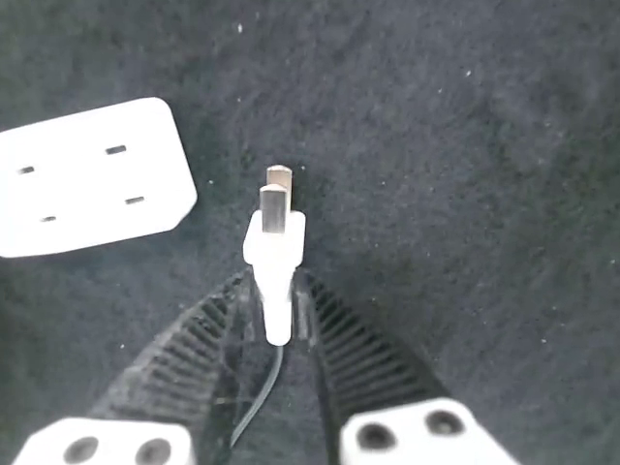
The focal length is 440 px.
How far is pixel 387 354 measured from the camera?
0.09 metres

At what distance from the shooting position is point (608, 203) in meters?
0.13

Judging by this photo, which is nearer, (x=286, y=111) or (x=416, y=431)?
(x=416, y=431)

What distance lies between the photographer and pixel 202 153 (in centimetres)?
11.8

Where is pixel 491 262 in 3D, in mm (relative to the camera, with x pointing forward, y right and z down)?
(130, 55, 11)

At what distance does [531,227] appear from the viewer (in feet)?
0.42

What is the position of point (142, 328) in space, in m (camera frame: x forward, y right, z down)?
(0.135, -0.049, 0.031)

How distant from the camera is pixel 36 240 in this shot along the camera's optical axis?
10.3 centimetres

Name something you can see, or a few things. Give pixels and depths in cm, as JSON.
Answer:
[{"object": "small white two-prong plug", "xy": [275, 255], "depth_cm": 11.5}, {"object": "white rounded rectangular socket block", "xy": [88, 176], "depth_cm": 9.8}]

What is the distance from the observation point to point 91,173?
9.8 cm

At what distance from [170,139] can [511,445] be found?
150 millimetres

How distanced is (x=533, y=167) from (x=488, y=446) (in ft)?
0.26

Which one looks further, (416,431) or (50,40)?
(50,40)

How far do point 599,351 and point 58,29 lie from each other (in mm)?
181

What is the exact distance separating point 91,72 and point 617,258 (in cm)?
15.6

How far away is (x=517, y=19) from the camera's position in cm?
10.9

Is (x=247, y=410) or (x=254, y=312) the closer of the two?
(x=254, y=312)

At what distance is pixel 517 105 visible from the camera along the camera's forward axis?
116mm
